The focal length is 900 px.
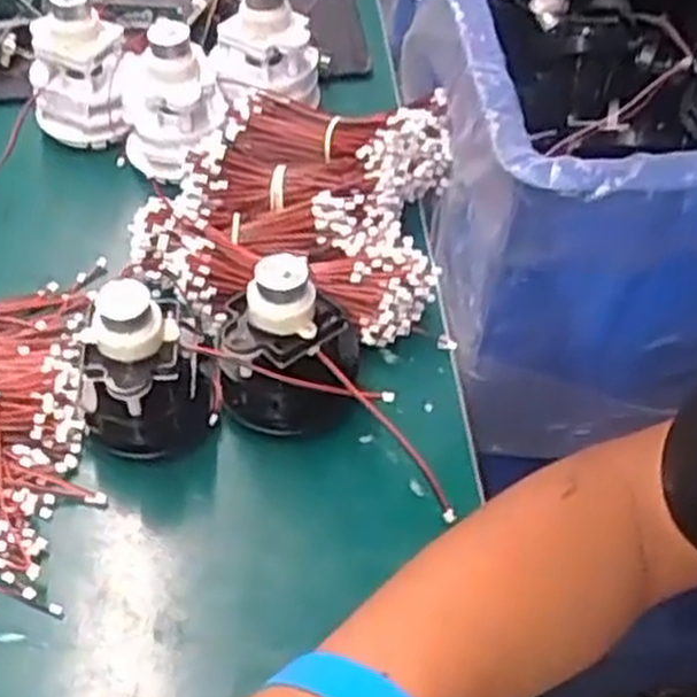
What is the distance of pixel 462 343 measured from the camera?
1.679 ft

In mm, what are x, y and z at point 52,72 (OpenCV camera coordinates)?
(-191, -173, 593)

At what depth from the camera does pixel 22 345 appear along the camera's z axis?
0.475m

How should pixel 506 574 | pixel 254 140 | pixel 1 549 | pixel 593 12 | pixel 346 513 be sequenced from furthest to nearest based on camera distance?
pixel 593 12 > pixel 254 140 > pixel 346 513 > pixel 1 549 > pixel 506 574

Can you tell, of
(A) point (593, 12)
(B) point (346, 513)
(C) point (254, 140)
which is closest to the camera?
(B) point (346, 513)

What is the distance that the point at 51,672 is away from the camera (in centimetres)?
36.4

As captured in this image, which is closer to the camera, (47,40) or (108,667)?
(108,667)

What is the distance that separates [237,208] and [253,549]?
0.216 meters

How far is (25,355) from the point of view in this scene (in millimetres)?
469

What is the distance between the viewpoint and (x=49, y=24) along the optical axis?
1.908 feet

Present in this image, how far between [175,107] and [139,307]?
0.200 m

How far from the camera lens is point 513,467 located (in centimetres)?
55.9

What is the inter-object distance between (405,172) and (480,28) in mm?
101

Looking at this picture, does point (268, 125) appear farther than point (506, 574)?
Yes

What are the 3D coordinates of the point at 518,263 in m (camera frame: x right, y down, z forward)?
(0.077, -0.037, 0.446)

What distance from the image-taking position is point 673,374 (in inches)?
19.57

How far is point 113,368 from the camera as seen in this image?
1.335 ft

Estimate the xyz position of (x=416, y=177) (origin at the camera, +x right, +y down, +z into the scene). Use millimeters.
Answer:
(37, -98, 567)

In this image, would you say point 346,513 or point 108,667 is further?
point 346,513

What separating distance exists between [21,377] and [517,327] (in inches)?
10.08

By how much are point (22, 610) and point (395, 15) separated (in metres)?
0.536

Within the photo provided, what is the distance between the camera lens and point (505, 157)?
1.353 ft

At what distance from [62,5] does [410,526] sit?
39.1 cm
